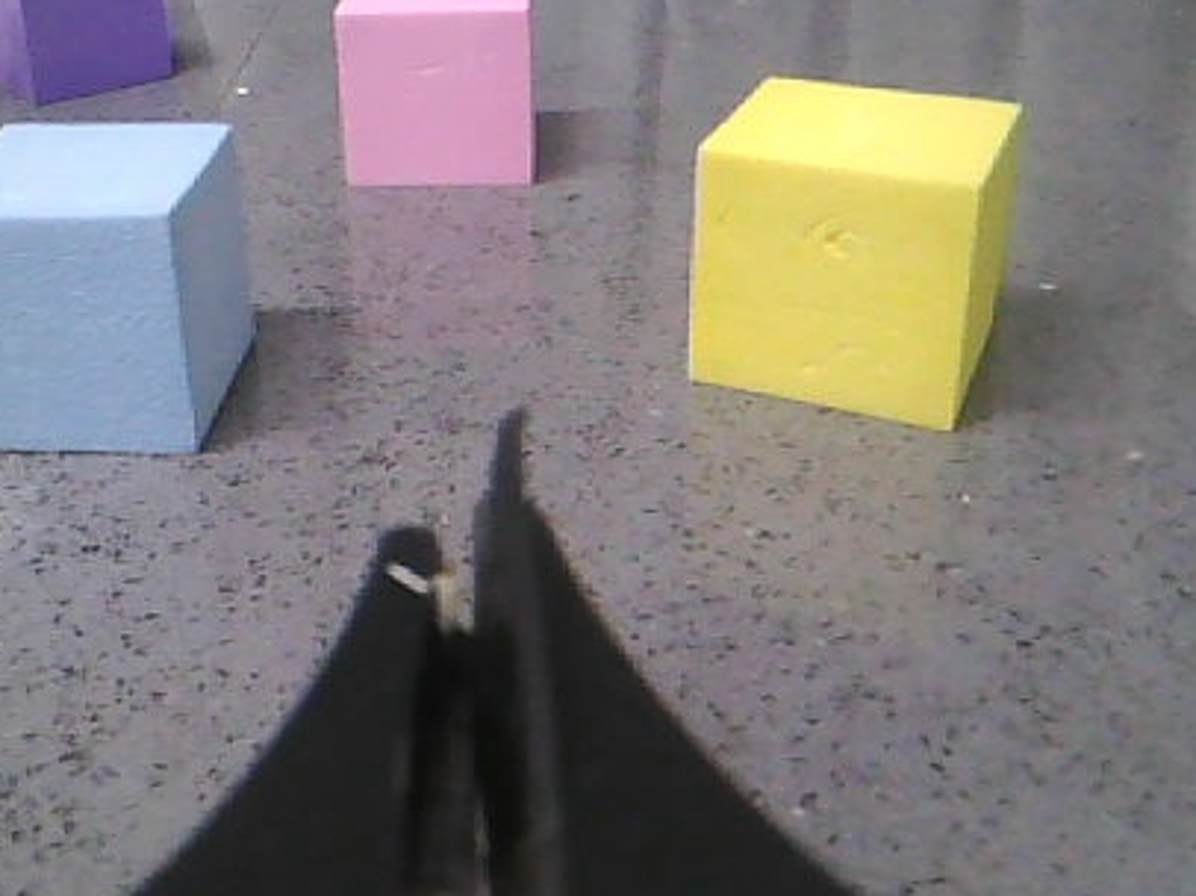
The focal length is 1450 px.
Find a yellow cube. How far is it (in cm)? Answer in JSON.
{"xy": [858, 249], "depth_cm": 31.9}
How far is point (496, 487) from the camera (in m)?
0.12
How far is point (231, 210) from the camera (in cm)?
35.8
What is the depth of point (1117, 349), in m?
0.36
